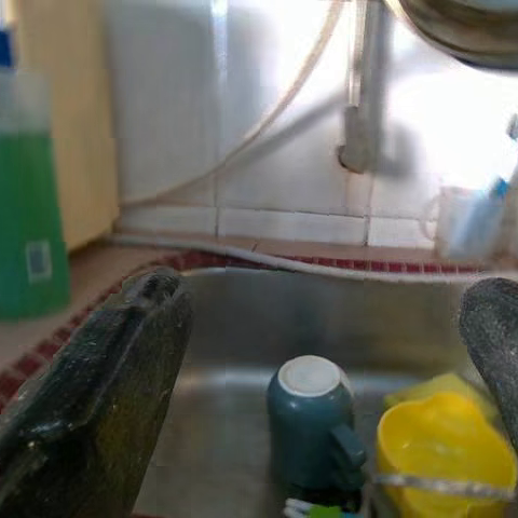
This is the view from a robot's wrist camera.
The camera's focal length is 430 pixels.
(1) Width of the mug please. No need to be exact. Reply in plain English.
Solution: Just about 7 centimeters.
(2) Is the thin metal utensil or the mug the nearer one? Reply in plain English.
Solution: The thin metal utensil is the nearer one.
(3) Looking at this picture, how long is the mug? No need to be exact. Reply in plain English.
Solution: About 11 centimeters.
